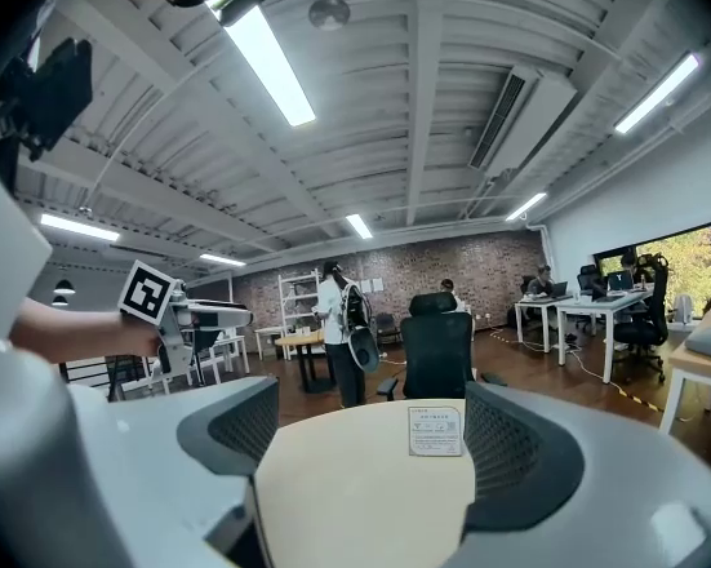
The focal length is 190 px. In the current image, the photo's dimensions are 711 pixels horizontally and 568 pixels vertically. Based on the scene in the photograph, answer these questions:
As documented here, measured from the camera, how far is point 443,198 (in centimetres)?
334.2

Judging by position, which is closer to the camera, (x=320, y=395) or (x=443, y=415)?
(x=443, y=415)

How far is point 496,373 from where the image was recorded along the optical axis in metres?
1.89

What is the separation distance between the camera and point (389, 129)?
1.79 metres

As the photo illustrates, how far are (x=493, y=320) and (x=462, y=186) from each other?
2.94 m

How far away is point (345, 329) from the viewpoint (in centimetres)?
171.0

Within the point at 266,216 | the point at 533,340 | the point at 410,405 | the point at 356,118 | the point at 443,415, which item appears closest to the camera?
the point at 443,415

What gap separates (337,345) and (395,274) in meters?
2.95

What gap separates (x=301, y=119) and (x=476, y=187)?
10.258 feet

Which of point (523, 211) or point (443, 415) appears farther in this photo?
point (523, 211)

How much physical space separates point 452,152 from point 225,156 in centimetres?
279.4

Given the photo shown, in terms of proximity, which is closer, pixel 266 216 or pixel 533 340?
pixel 533 340

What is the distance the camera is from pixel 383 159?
228.6 centimetres

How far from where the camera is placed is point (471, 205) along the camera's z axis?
3.27m

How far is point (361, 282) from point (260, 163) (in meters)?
3.21

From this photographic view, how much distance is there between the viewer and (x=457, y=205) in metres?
3.51

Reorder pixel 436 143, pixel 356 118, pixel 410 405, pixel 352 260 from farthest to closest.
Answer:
pixel 352 260 → pixel 436 143 → pixel 356 118 → pixel 410 405

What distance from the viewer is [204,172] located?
194.4 centimetres

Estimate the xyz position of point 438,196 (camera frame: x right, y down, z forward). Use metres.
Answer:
(1.525, -1.642, 3.311)

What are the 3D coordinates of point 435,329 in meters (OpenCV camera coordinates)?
(0.530, 0.305, 1.217)

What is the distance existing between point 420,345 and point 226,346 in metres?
3.88

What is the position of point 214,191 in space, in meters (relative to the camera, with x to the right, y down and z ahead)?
(-2.034, -1.326, 2.368)

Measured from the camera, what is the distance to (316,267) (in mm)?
4766
